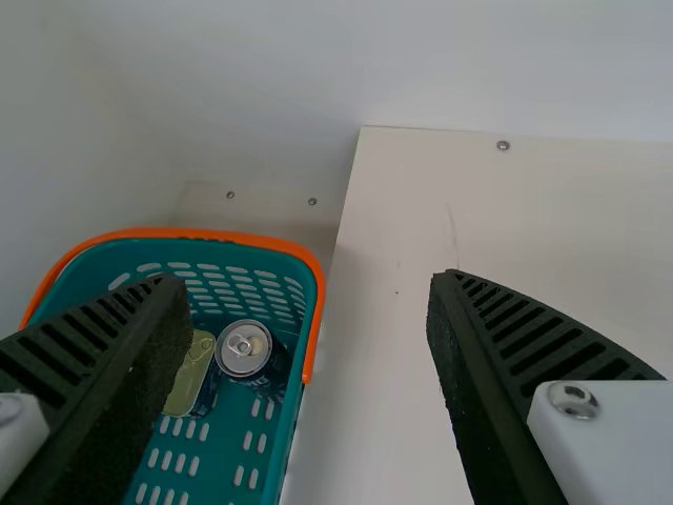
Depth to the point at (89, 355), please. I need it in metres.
Roughly 0.082 m.
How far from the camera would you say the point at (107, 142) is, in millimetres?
Roughly 531 mm.
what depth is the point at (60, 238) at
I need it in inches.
Roughly 19.4 in.
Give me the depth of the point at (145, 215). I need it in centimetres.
Roughly 62.3 cm.
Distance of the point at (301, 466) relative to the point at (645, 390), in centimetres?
Roughly 32.5 cm.
